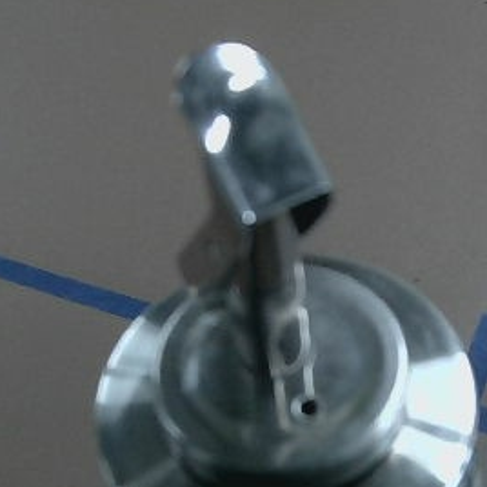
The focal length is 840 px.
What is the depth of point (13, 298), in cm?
33.6
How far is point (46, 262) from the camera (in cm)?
34.7
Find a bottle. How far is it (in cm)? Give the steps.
Location: (288, 406)
Endpoints: (95, 409), (474, 397)
Size in the image = √((474 - 95)² + (409 - 397)²) = 379 px
Actual size ≈ 5.6 cm
Distance = focal length × actual size / size in the image = 840 × 5.6 / 379 = 12.4 cm
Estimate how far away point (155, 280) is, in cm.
33.9
